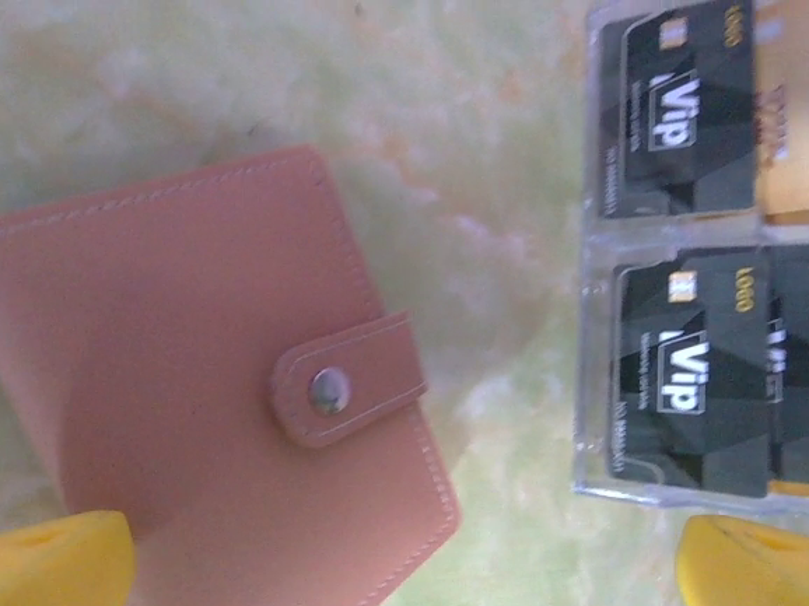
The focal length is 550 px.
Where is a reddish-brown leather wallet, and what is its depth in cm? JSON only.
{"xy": [212, 378], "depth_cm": 10.7}
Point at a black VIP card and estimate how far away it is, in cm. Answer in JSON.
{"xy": [675, 69], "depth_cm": 21.4}
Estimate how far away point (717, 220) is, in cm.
20.2
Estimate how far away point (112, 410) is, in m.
0.097
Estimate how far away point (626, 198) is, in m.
0.216
